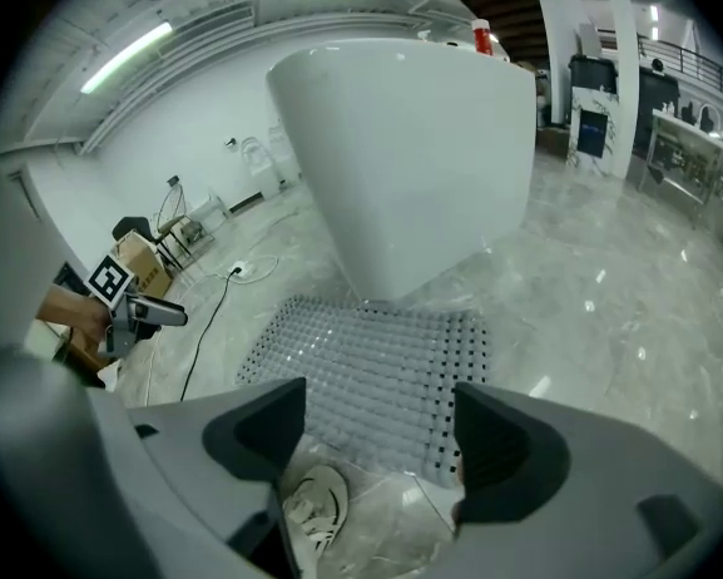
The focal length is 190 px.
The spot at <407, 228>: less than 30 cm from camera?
No.
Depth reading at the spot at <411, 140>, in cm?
About 28.3 cm.
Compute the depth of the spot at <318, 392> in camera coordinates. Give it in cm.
About 40.6 cm.
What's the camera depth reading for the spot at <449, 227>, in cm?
About 44.7 cm.
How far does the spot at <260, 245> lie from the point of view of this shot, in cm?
About 119.3 cm.
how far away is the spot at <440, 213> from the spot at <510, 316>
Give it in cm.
About 31.0 cm.
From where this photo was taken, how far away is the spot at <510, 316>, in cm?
About 38.5 cm.
